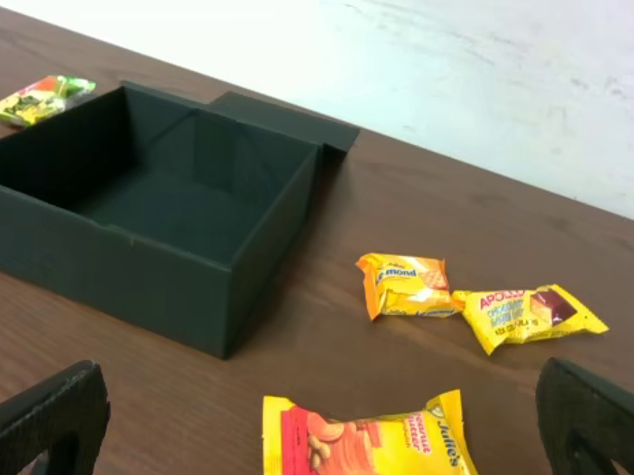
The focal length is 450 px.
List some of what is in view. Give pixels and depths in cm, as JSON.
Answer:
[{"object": "yellow-and-red packet", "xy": [370, 440], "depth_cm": 22.9}, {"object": "pale wall", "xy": [537, 82], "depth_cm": 54.7}]

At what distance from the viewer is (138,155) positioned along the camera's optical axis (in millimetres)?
438

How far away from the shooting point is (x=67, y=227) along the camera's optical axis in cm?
25.7

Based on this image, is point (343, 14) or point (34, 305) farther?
point (343, 14)

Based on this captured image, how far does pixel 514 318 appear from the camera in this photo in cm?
33.6

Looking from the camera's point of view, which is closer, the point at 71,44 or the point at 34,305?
the point at 34,305

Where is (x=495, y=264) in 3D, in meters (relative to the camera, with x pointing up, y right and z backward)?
(-0.026, 0.171, -0.427)

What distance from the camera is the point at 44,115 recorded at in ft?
1.51

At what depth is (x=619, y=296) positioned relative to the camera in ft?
1.39

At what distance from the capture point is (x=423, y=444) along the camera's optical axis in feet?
0.76

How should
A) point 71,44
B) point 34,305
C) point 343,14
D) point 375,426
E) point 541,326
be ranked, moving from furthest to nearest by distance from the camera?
1. point 71,44
2. point 343,14
3. point 541,326
4. point 34,305
5. point 375,426

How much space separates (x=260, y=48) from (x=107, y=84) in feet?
0.73

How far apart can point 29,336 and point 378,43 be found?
526 millimetres

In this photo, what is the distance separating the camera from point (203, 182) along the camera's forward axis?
0.43 meters

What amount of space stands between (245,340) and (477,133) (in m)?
0.45

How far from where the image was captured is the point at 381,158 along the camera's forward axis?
566mm

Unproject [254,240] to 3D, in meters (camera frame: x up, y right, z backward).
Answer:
(-0.002, -0.038, -0.266)

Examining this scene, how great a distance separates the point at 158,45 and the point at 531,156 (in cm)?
60.3
